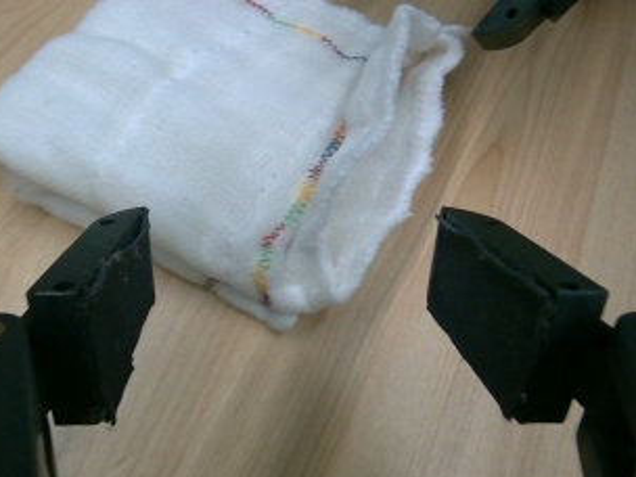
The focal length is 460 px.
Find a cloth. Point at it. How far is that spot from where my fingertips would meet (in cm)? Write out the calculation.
Where the fingertips would meet: pixel (302, 259), depth ≈ 11.2 cm
Cloth: pixel (235, 114), depth ≈ 15.1 cm
Ahead = object depth − fingertip depth = 15.1 − 11.2 = 3.9 cm
Right of the fingertips ≈ -1.9 cm
Down from the fingertips ≈ -4.8 cm
Straight-line distance = √(ahead² + right² + down²) = √(3.9² + (-1.9)² + (-4.8)²) = 6.5 cm
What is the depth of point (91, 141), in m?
0.143
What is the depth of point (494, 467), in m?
0.130
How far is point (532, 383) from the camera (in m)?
0.073
